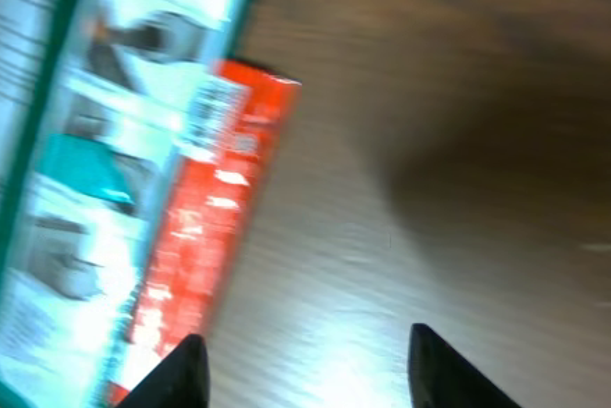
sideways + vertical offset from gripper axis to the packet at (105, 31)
Shift 8 cm to the left and 6 cm up.

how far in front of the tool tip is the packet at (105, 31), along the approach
About 12 cm, forward only.

